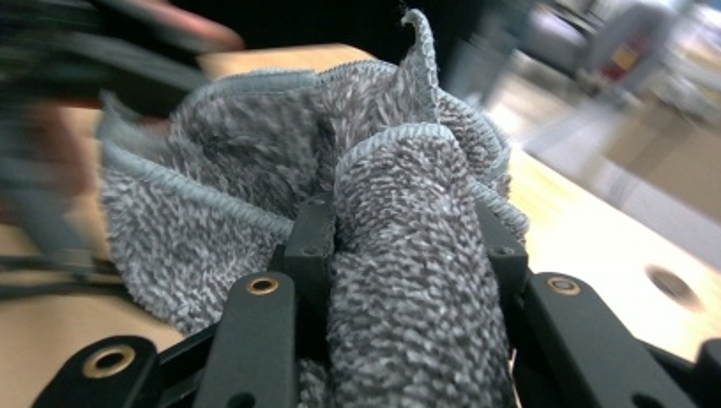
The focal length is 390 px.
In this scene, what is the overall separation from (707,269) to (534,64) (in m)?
3.363

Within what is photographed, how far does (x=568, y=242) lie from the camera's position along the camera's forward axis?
386 mm

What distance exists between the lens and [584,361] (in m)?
0.054

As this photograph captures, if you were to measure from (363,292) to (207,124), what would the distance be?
0.077 metres

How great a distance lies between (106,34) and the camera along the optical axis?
0.128 meters

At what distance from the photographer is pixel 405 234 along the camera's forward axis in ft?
0.231

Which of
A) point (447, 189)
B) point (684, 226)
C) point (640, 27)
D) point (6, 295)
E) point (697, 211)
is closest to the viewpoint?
point (447, 189)

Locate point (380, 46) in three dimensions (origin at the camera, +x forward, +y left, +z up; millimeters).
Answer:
(1408, -75, 579)

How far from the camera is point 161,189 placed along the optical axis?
10.6 centimetres

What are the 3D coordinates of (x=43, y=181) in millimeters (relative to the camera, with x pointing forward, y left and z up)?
(96, 81, 6)

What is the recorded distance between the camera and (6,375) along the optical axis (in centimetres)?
18.1

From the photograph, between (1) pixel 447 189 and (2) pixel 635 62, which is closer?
(1) pixel 447 189

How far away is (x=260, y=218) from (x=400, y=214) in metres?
0.053

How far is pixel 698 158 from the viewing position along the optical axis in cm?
123.8

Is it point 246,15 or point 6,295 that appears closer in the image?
point 6,295

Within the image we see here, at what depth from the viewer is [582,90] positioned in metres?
3.100

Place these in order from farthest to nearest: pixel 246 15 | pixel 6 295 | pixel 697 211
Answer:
pixel 697 211 > pixel 246 15 > pixel 6 295

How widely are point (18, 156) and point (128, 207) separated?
27mm

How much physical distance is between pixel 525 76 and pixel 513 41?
1.479 m

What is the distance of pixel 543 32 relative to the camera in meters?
2.590

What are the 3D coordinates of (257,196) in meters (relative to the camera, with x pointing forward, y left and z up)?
(0.117, 0.032, 0.002)

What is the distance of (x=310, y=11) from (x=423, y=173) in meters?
1.331

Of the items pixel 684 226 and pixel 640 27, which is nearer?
pixel 684 226
